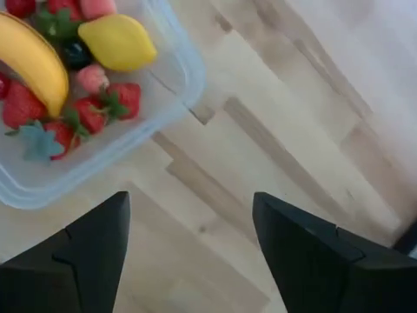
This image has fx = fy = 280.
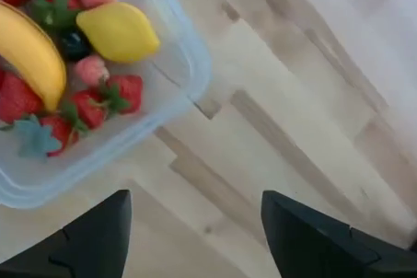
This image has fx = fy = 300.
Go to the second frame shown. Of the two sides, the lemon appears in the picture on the left.
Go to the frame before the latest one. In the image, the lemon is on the left.
